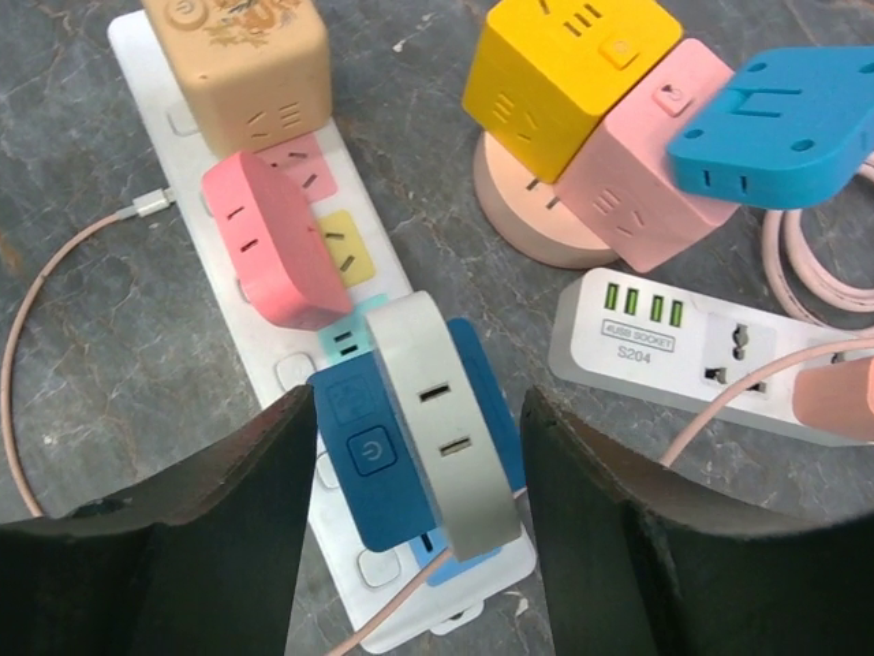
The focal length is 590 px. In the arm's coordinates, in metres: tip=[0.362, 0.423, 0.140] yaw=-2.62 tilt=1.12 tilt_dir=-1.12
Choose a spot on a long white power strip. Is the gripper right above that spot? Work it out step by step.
Long white power strip: at (654, 342)
Spot straight below the gripper: (418, 396)
Offset right in the picture ≈ 0.120 m
Offset up in the picture ≈ 0.037 m
Picture right, in the arm's axes = (cos(yaw), sin(yaw)) = (cos(-2.62), sin(-2.62)) = (-0.867, -0.498)
Picture up, in the arm's axes = (-sin(yaw), cos(yaw)) = (0.498, -0.867)
Move = offset right · picture right + offset up · picture up = 0.120 · (-0.867, -0.498) + 0.037 · (0.498, -0.867) = (-0.086, -0.092) m
New position = tip + move = (0.362, 0.423) + (-0.086, -0.092) = (0.276, 0.331) m
Length of the move = √((-0.086)² + (-0.092)²) = 0.126 m
Lined up (within 0.02 m)? 0.126 ≥ 0.02, so no
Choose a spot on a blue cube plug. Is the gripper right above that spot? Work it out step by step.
Blue cube plug: at (774, 144)
Spot straight below the gripper: (418, 396)
Offset right in the picture ≈ 0.111 m
Offset up in the picture ≈ 0.079 m
Picture right, in the arm's axes = (cos(yaw), sin(yaw)) = (cos(-2.62), sin(-2.62)) = (-0.867, -0.498)
Picture up, in the arm's axes = (-sin(yaw), cos(yaw)) = (0.498, -0.867)
Move = offset right · picture right + offset up · picture up = 0.111 · (-0.867, -0.498) + 0.079 · (0.498, -0.867) = (-0.057, -0.124) m
New position = tip + move = (0.362, 0.423) + (-0.057, -0.124) = (0.305, 0.299) m
Length of the move = √((-0.057)² + (-0.124)²) = 0.136 m
Lined up (within 0.02 m)? 0.136 ≥ 0.02, so no
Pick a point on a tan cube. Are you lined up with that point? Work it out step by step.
Tan cube: at (245, 47)
Spot straight below the gripper: (418, 396)
Offset right in the picture ≈ -0.057 m
Offset up in the picture ≈ 0.126 m
Picture right, in the arm's axes = (cos(yaw), sin(yaw)) = (cos(-2.62), sin(-2.62)) = (-0.867, -0.498)
Picture up, in the arm's axes = (-sin(yaw), cos(yaw)) = (0.498, -0.867)
Move = offset right · picture right + offset up · picture up = -0.057 · (-0.867, -0.498) + 0.126 · (0.498, -0.867) = (0.112, -0.081) m
New position = tip + move = (0.362, 0.423) + (0.112, -0.081) = (0.474, 0.342) m
Length of the move = √(0.112² + (-0.081)²) = 0.138 m
Lined up (within 0.02 m)? 0.138 ≥ 0.02, so no
